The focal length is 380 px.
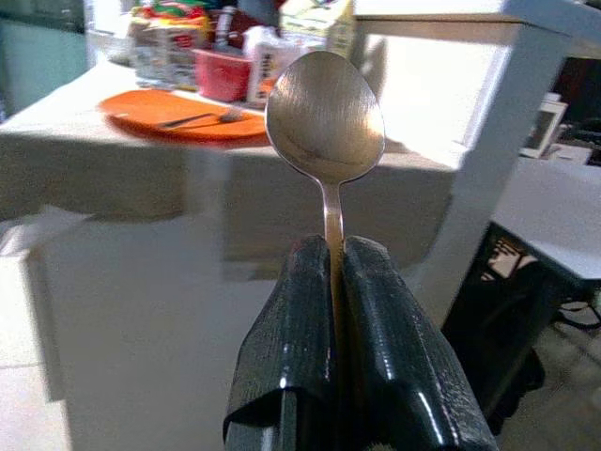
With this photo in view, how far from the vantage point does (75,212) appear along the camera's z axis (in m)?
0.40

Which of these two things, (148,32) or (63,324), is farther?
(148,32)

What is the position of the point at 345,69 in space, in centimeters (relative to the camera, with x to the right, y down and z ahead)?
(1.5, -5.8, 14.1)

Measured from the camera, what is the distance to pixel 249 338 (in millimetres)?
68

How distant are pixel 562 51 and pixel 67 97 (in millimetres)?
645

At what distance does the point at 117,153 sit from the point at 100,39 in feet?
2.26

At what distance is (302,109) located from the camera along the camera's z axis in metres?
0.14

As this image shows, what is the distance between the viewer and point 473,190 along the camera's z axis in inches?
22.55

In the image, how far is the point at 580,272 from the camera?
54.3 cm

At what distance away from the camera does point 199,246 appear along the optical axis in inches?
19.00

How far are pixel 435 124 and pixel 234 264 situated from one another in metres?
0.38

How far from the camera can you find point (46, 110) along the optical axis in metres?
0.42

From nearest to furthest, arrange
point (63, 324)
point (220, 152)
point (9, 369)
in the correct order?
1. point (220, 152)
2. point (63, 324)
3. point (9, 369)

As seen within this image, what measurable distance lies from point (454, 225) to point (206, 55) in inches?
20.75

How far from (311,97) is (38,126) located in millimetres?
355

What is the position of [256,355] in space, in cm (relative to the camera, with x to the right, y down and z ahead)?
(-0.8, 2.1, 6.3)

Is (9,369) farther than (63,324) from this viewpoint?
Yes

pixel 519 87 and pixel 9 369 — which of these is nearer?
pixel 519 87

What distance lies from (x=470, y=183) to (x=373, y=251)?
0.53 meters

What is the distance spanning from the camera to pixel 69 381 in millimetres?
546

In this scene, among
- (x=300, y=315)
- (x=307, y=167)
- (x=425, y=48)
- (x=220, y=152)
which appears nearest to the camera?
(x=300, y=315)

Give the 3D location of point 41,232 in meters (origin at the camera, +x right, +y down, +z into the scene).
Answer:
(-0.281, 0.007, 0.402)

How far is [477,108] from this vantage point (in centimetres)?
52.8
